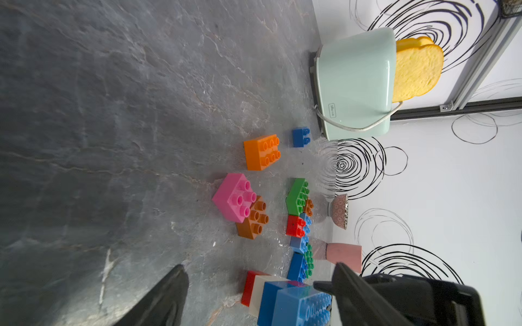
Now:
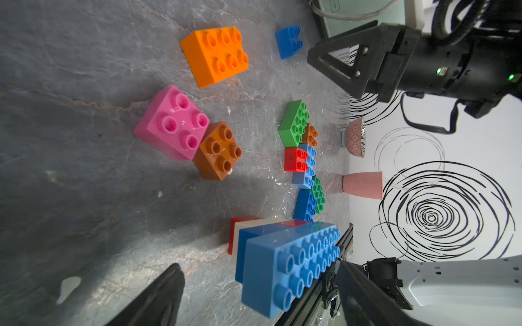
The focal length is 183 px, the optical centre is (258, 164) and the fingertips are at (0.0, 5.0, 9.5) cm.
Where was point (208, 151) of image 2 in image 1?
[251, 218]
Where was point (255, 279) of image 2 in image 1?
[282, 320]
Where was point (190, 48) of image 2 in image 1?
[250, 147]
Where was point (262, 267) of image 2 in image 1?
[288, 313]
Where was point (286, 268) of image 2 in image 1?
[305, 316]
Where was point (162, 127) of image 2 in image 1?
[236, 202]
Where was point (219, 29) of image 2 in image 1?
[268, 138]
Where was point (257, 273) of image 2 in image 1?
[283, 318]
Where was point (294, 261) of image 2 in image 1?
[308, 313]
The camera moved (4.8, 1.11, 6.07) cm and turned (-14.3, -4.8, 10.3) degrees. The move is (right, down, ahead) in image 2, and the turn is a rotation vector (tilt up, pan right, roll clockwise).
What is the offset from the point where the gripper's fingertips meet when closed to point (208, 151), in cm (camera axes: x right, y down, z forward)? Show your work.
In image 1: (251, 218)
Lens distortion: small
Corrected for the turn = (251, 218) rotated by (14.3, 4.8, -10.3) degrees = (272, 170)
Parallax in x = 272 − 208 = 64 px
Pixels from centre = 272 − 258 = 14 px
Depth = (focal length × move right − pixels from centre × move ahead) / parallax = (183 × 4.8 − 14 × 6.07) / 64 = (878.4 − 84.98) / 64 = 793.42 / 64 = 12.4 cm
Right of the camera = (x − centre x) × depth / focal length = (208 − 258) × 12.4 / 183 = -3.4 cm
Down from the camera = (y − centre y) × depth / focal length = (151 − 164) × 12.4 / 183 = -0.9 cm
Offset = (right, down, depth) − fingertips = (-3.4, -0.9, 12.4) − (0.0, 5.0, 9.5) = (-3.4, -5.9, 2.9) cm
Between the fingers? no
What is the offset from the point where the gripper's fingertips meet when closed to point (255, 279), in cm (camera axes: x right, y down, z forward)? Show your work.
In image 1: (282, 320)
Lens distortion: small
Corrected for the turn = (282, 320) rotated by (14.3, 4.8, -10.3) degrees = (313, 249)
Parallax in x = 313 − 255 = 58 px
Pixels from centre = 313 − 258 = 55 px
Depth = (focal length × move right − pixels from centre × move ahead) / parallax = (183 × 4.8 − 55 × 6.07) / 58 = (878.4 − 333.85) / 58 = 544.55 / 58 = 9.4 cm
Right of the camera ≈ -0.2 cm
Down from the camera ≈ 5.5 cm
Offset = (right, down, depth) − fingertips = (-0.2, 5.5, 9.4) − (0.0, 5.0, 9.5) = (-0.2, 0.5, -0.1) cm
Between the fingers? yes
